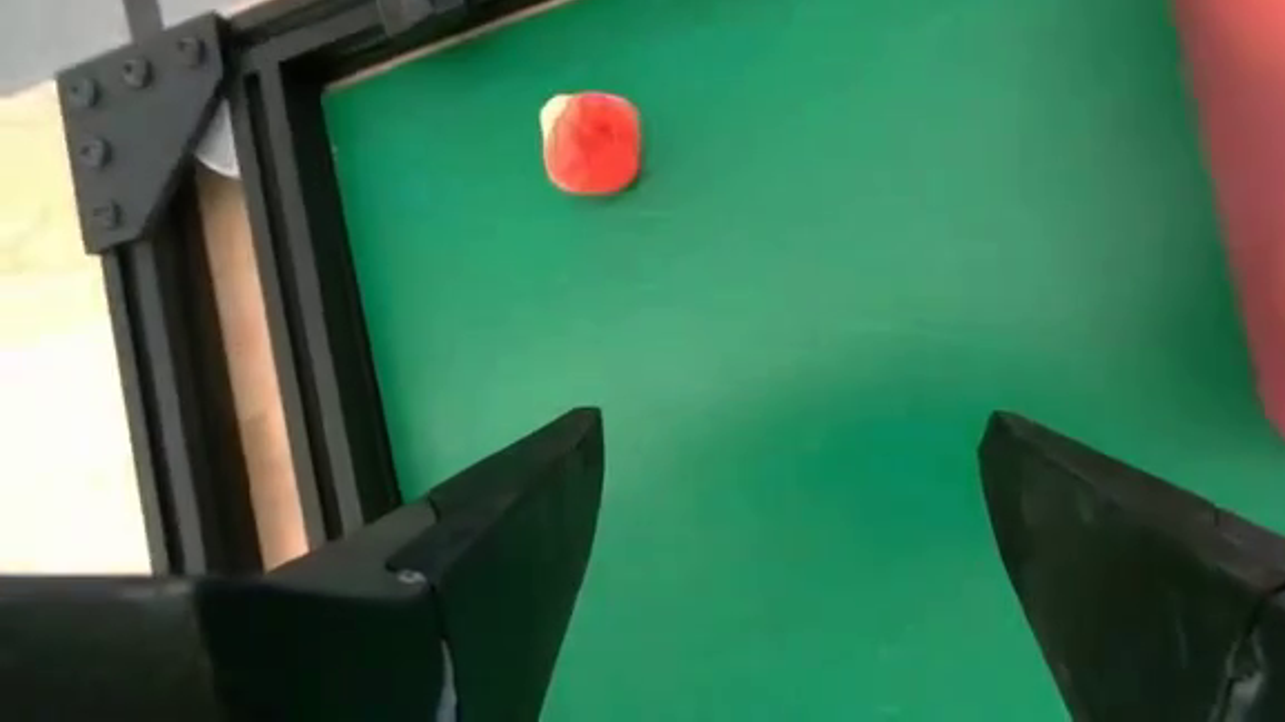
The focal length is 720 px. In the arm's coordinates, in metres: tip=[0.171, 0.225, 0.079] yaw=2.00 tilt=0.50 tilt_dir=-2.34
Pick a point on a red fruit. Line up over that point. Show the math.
Red fruit: at (591, 119)
Spot straight below the gripper: (821, 432)
Offset right in the picture ≈ -0.059 m
Offset up in the picture ≈ 0.085 m
Picture right, in the arm's axes = (cos(yaw), sin(yaw)) = (cos(2.00), sin(2.00)) = (-0.416, 0.909)
Picture up, in the arm's axes = (-sin(yaw), cos(yaw)) = (-0.909, -0.416)
Move = offset right * picture right + offset up * picture up = -0.059 * (-0.416, 0.909) + 0.085 * (-0.909, -0.416) = (-0.053, -0.089) m
New position = tip + move = (0.171, 0.225) + (-0.053, -0.089) = (0.118, 0.136) m
Distance to move = sqrt((-0.053)^2 + (-0.089)^2) = 0.104 m
Lined up to begin with (within 0.02 m)? 0.104 >= 0.02, so no
